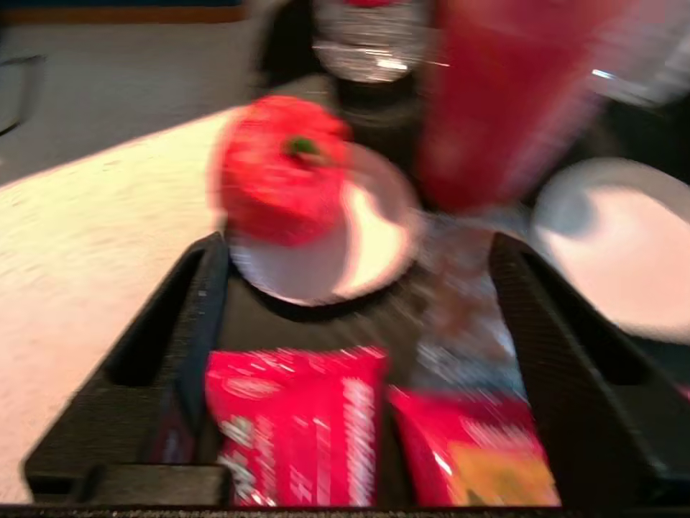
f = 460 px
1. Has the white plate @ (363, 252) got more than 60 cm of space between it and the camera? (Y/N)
N
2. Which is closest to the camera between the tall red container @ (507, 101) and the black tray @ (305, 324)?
the tall red container
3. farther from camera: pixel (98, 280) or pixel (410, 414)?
pixel (98, 280)
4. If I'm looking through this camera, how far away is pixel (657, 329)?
about 24.8 cm
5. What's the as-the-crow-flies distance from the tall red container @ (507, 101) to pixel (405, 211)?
about 10.0 cm
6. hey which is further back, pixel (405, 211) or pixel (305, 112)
pixel (405, 211)
